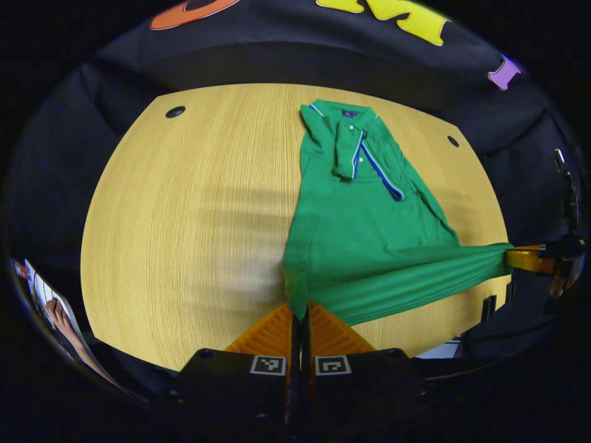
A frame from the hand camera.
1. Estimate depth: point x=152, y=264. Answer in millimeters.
202 mm
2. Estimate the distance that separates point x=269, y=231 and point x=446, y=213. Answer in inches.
11.3 in
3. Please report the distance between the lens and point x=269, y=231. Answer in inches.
9.0 in
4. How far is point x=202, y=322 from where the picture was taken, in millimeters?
187 mm
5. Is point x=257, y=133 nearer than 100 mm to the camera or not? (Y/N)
N
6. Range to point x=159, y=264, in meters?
0.203 m
